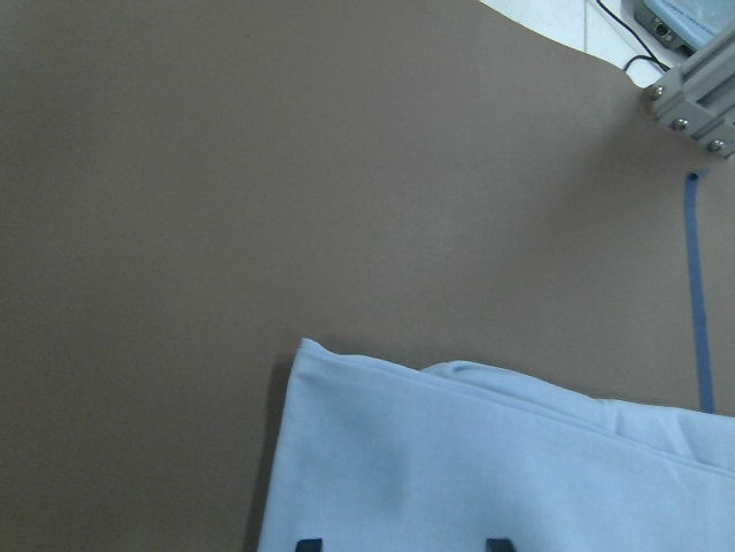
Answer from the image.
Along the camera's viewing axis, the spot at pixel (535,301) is 254 mm out.
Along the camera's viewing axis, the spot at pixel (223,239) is 206 mm out.
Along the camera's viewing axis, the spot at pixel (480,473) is 208 mm out.
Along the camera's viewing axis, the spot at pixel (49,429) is 161 mm out.
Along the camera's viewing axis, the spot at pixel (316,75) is 258 mm out.
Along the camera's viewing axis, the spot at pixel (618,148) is 326 mm out.
